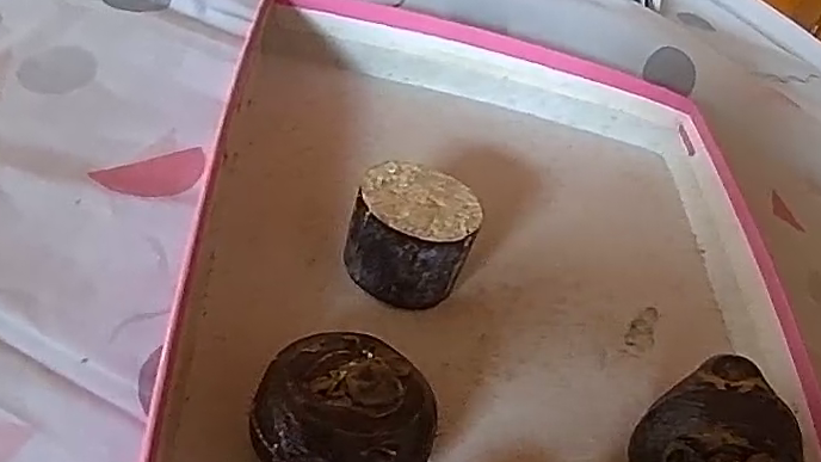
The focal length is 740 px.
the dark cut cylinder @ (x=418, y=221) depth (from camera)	188 millimetres
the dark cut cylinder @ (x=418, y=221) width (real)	32 millimetres
